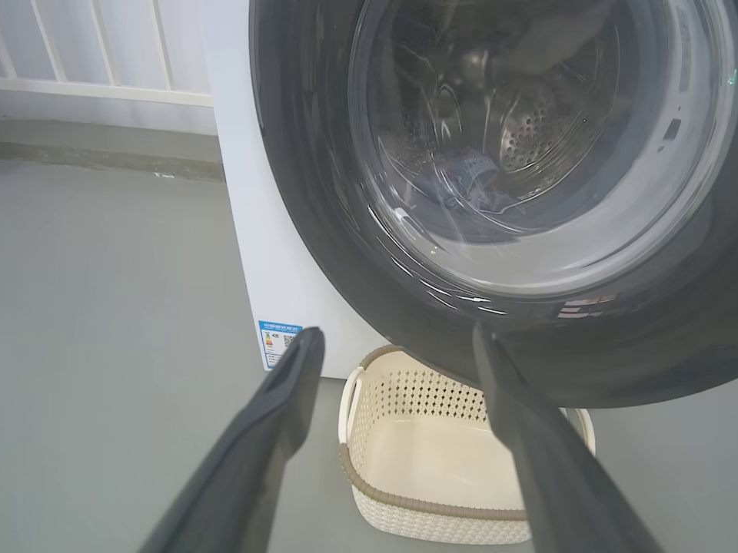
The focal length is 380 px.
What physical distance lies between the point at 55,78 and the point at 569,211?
1.383 metres

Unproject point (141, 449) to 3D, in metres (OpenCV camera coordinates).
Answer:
(-0.299, 0.230, 0.525)

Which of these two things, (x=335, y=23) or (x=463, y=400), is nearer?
(x=335, y=23)

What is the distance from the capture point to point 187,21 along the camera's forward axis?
0.940 meters

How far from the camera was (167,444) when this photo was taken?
1.744 feet

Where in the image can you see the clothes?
(469, 173)

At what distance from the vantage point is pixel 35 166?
113.8cm

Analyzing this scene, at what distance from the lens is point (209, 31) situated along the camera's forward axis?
34.3 centimetres

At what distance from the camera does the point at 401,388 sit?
0.550m

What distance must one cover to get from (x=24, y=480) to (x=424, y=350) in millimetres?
518

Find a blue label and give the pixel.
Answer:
(277,341)

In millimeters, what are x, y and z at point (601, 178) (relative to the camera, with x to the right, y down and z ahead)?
(256, -108, 384)

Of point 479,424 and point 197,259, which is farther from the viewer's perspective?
point 197,259

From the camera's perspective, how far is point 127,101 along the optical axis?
1121mm

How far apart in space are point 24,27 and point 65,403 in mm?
1062

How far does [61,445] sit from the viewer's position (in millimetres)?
527

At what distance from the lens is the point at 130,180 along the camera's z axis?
1076 mm

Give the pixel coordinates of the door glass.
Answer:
(533,153)

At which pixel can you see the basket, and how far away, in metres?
(411, 502), 0.347 metres

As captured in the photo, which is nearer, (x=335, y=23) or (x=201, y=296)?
(x=335, y=23)

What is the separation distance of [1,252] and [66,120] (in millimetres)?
561
